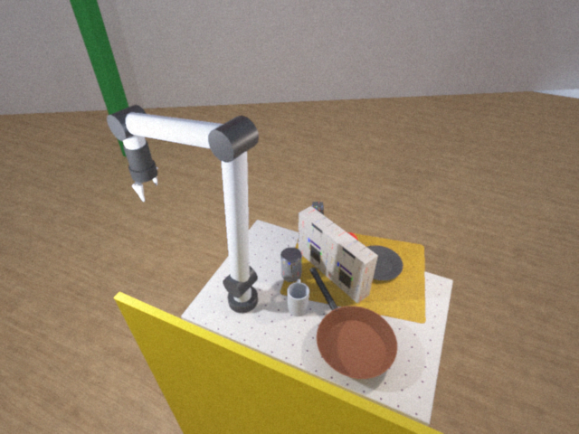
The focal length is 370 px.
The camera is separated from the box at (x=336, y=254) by 48.6 inches.
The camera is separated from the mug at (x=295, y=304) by 46.5 inches.
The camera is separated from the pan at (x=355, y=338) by 45.7 inches.
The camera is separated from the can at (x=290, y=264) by 49.9 inches.
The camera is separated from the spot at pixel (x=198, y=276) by 95.4 inches.
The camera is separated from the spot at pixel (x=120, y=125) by 40.3 inches.
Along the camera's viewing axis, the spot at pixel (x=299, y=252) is 50.8 inches out.
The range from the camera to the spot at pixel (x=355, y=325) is 47.1 inches.
